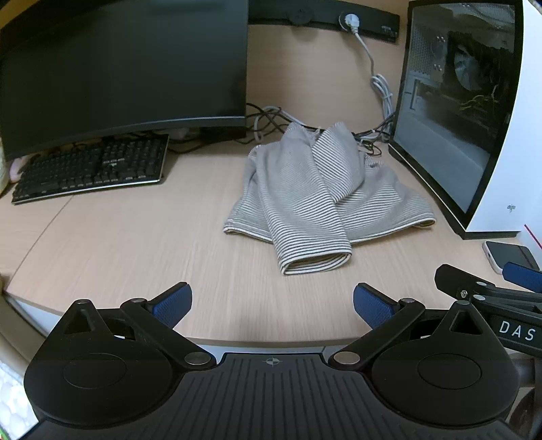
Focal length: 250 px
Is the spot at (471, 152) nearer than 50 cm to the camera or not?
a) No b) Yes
b
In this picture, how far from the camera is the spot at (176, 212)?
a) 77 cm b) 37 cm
b
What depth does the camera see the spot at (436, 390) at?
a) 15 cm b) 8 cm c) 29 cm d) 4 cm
d
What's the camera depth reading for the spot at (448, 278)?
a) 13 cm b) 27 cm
a
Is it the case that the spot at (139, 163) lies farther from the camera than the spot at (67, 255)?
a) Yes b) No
a
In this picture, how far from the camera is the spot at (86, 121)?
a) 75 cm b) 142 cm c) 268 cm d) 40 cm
d
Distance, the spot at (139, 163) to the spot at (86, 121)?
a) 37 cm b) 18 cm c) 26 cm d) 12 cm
b
